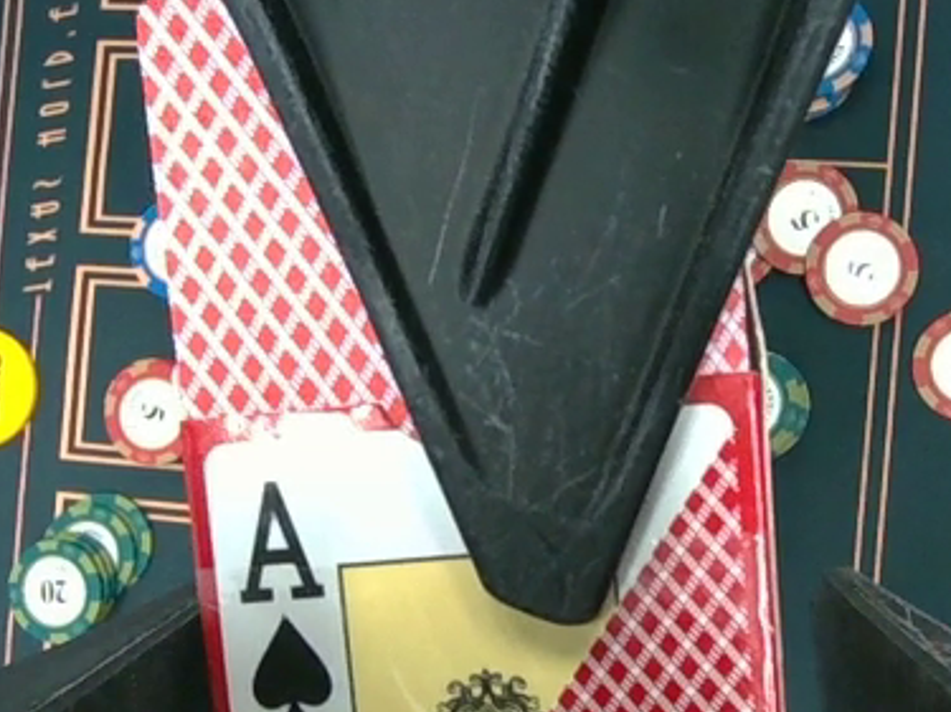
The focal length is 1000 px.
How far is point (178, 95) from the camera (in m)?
0.110
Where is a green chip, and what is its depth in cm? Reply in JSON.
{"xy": [62, 586], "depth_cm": 38.1}
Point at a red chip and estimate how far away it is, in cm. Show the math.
Pixel: (863, 272)
Edge pixels: (807, 269), (919, 269)
Apparent size = 919 − 807 = 112 px
Physical size ≈ 3.9 cm
Depth = focal length × physical size ÷ apparent size = 1000 × 3.9 ÷ 112 = 34.8 cm
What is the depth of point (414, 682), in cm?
11.3
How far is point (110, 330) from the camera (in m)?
0.397
